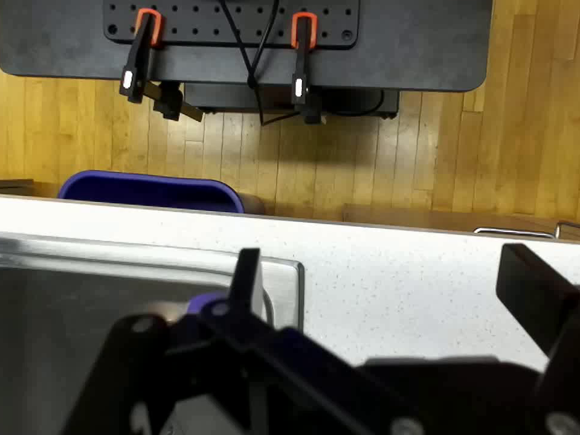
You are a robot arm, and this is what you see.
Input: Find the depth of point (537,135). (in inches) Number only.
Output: 49.3
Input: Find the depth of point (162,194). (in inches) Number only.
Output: 35.3
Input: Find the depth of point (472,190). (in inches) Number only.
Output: 50.6
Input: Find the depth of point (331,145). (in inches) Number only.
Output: 51.9
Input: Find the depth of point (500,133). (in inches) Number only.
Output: 49.7
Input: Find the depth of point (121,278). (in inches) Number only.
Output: 21.5
